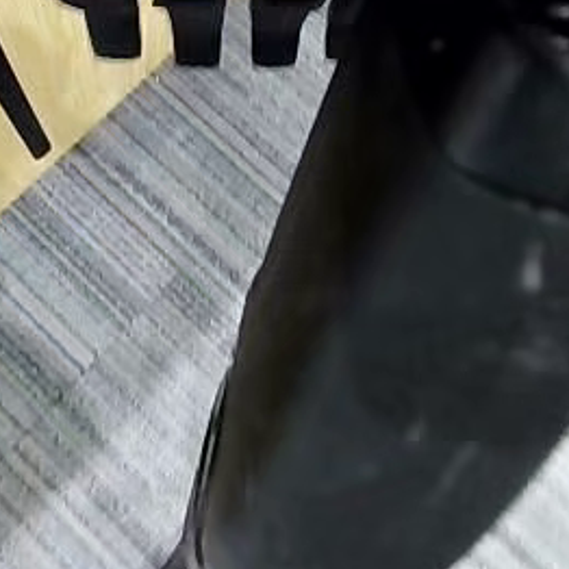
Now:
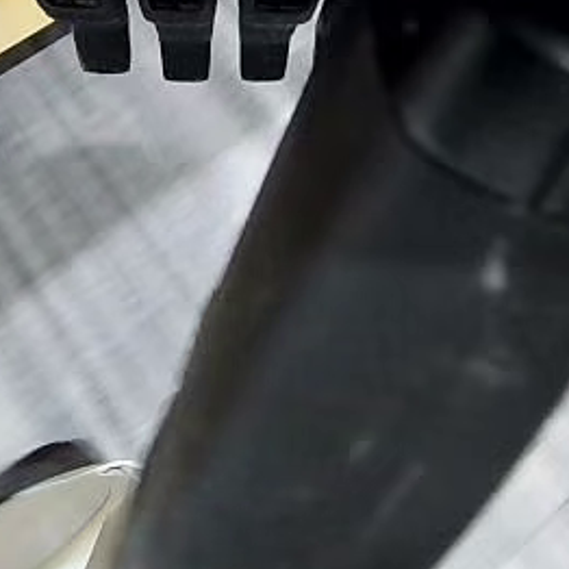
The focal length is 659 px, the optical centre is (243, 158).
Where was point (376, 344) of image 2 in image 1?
on the gripper
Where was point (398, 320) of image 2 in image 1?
on the gripper
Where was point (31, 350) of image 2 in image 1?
hidden
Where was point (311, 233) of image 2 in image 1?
on the gripper
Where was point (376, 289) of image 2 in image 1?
on the gripper
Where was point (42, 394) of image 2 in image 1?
hidden
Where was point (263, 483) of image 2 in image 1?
on the gripper
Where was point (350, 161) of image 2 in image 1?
on the gripper
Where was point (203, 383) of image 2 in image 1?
on the gripper
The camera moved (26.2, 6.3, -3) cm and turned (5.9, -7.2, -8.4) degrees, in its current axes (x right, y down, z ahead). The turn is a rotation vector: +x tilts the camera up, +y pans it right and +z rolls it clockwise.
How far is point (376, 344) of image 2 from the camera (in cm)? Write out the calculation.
In image 1: it moves with the camera, so can't triangulate
Estimated depth: about 6.5 cm
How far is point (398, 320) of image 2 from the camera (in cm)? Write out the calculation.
In image 1: it moves with the camera, so can't triangulate
Estimated depth: about 6.3 cm
